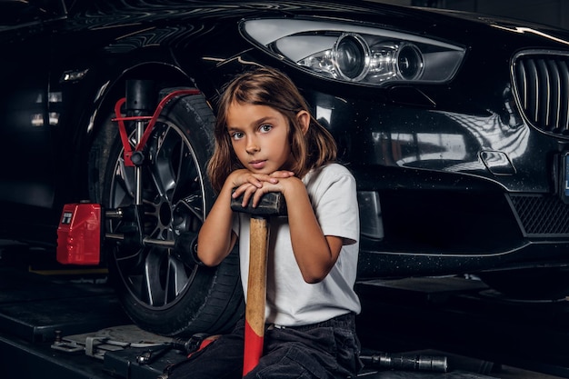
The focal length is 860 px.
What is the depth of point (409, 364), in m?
2.111
